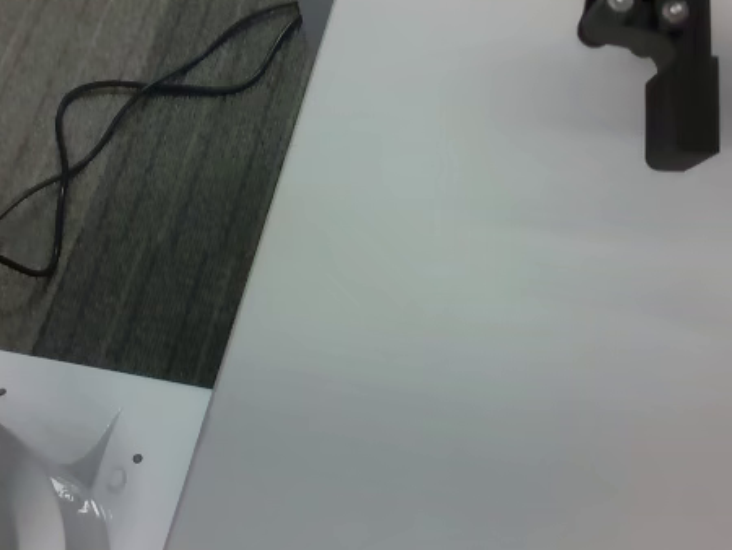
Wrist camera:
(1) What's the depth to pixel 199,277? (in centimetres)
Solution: 106.9
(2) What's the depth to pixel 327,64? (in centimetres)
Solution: 29.9
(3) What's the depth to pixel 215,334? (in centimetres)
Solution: 103.4
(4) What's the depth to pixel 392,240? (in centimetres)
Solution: 26.9
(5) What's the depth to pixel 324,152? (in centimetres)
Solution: 28.4
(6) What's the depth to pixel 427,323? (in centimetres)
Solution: 25.6
